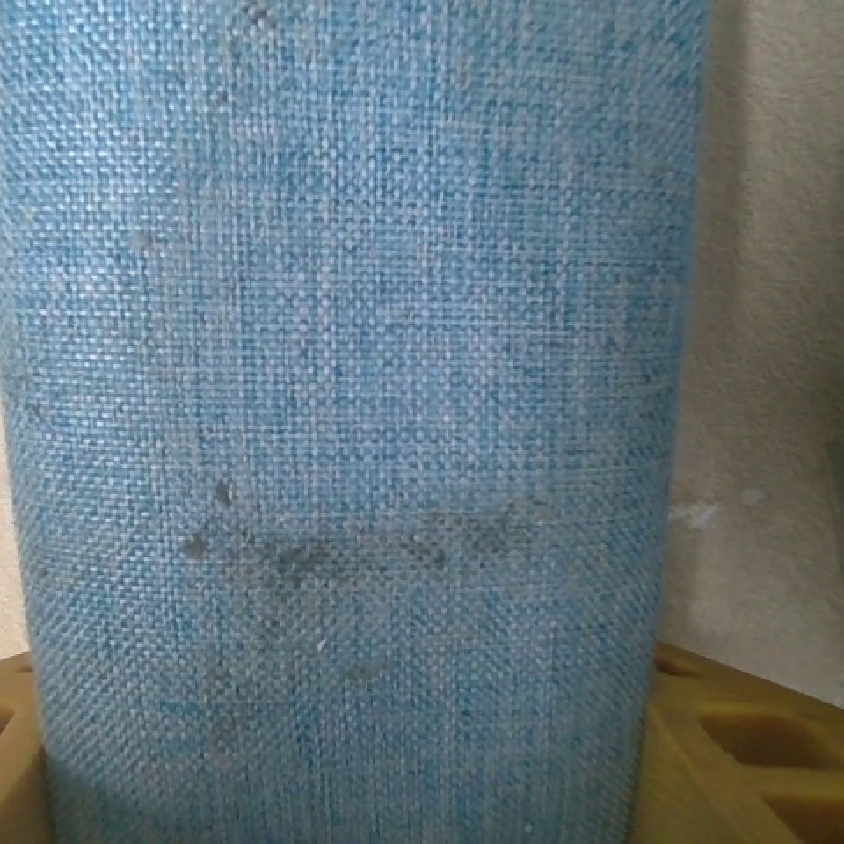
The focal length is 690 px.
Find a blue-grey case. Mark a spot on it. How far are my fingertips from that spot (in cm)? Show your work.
Where the fingertips would meet: at (359, 667), depth ≈ 9.4 cm
Blue-grey case: at (343, 387), depth ≈ 5.4 cm
Forward = object depth − fingertip depth = 5.4 − 9.4 = -4.0 cm
Right of the fingertips ≈ -0.2 cm
Down from the fingertips ≈ -3.6 cm
Distance = √(forward² + right² + down²) = √((-4.0)² + (-0.2)² + (-3.6)²) = 5.4 cm
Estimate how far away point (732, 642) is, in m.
0.092
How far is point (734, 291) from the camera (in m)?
0.083
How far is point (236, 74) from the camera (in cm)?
5.0
